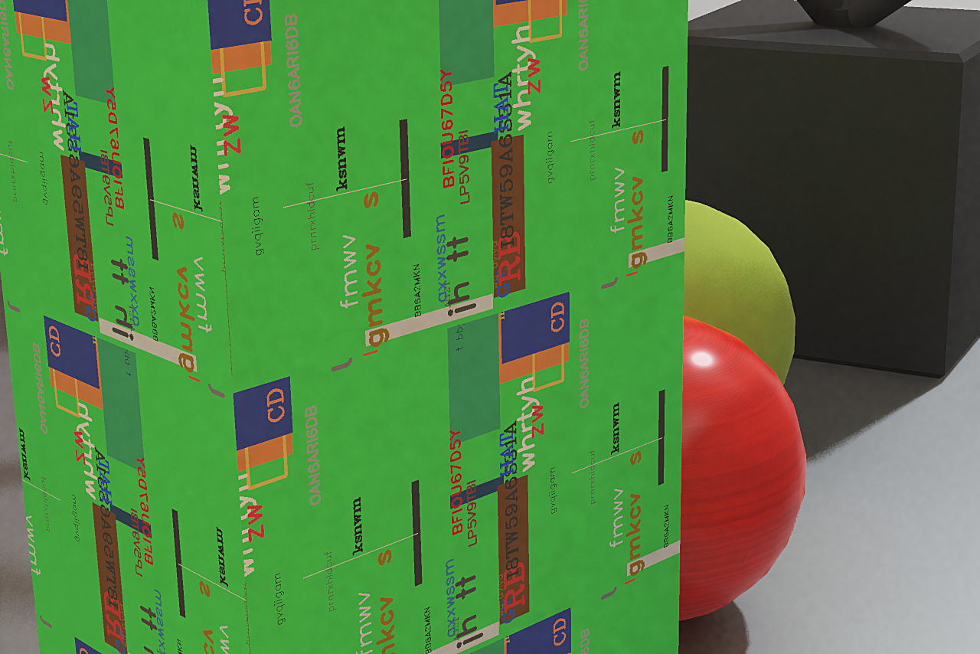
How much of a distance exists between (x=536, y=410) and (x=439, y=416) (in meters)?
0.02

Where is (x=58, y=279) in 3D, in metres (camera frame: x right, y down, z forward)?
(-0.063, -0.007, 0.273)

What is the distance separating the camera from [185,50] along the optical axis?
23.6 cm

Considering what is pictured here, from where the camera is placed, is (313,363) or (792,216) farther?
(792,216)

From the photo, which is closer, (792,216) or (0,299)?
(792,216)

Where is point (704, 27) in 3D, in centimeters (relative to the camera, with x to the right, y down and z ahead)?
(6.2, -8.7, 54.3)

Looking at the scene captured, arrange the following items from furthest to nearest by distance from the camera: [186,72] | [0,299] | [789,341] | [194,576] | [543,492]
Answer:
[0,299]
[789,341]
[543,492]
[194,576]
[186,72]

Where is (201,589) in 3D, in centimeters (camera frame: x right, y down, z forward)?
(-4.0, 3.7, 26.3)

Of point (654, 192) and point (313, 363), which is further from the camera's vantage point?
point (654, 192)

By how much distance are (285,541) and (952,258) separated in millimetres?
300

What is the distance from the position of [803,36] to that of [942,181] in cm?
5.8

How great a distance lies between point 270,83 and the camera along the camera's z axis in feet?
0.78

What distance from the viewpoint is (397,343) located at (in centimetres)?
26.4

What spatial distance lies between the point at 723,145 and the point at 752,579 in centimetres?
18.9

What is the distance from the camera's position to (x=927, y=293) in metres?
0.52

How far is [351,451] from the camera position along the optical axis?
0.861ft

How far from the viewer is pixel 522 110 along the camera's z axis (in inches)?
10.66

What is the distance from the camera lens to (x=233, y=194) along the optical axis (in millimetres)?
239

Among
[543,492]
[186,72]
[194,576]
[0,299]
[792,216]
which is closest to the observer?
[186,72]

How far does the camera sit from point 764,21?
1.805ft

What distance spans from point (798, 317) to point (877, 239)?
0.110 feet

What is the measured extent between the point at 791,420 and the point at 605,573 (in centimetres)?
8.1

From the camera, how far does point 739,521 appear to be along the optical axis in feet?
1.18
